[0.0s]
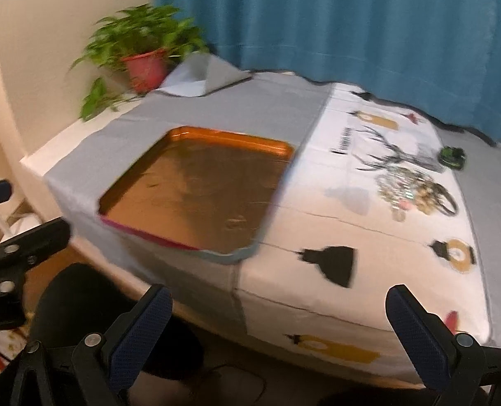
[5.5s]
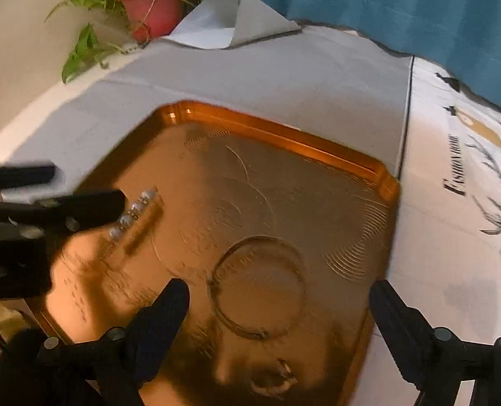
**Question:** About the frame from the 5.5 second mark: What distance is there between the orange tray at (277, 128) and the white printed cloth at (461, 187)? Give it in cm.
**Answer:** roughly 20.8 centimetres

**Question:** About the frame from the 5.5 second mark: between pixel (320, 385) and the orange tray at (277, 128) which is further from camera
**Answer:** the orange tray at (277, 128)

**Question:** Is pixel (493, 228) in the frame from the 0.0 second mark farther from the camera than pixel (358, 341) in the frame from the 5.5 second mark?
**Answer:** yes

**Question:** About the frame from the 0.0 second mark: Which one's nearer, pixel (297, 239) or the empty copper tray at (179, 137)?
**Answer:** pixel (297, 239)

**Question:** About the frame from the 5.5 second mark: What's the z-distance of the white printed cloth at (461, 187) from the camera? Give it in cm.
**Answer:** roughly 20.0 centimetres

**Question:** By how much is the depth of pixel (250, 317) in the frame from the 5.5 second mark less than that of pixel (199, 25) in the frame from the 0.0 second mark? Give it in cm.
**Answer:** 55.0 centimetres

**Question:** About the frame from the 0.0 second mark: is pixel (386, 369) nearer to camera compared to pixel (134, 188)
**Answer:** yes

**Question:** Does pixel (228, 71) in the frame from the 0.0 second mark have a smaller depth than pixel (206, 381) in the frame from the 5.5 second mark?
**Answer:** no

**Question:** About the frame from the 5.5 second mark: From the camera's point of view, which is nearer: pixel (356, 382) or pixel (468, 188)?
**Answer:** pixel (356, 382)

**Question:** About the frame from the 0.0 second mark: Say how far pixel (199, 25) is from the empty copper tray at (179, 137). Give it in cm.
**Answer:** roughly 51.5 centimetres

